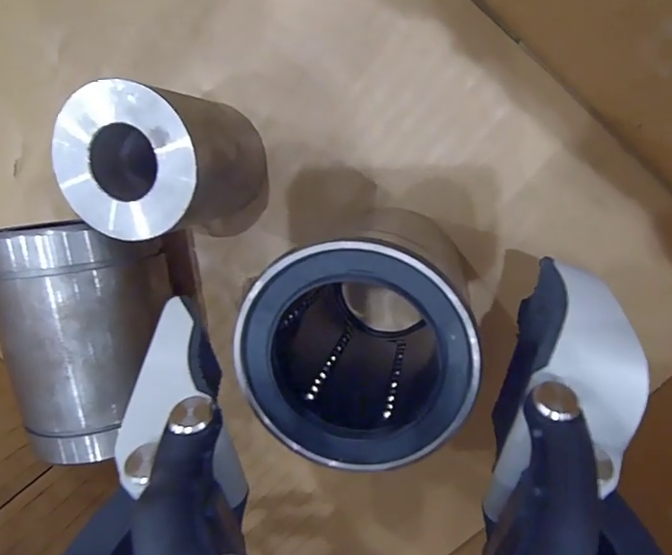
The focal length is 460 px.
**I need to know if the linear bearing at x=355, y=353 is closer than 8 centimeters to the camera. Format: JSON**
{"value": false}

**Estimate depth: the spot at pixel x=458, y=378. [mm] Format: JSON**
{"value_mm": 90}

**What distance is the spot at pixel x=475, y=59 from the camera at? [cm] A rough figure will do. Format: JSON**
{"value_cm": 14}

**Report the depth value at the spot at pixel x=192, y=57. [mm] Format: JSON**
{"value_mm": 154}

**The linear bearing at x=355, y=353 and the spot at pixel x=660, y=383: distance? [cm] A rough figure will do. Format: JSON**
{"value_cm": 11}

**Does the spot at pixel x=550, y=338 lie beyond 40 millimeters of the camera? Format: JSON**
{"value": true}

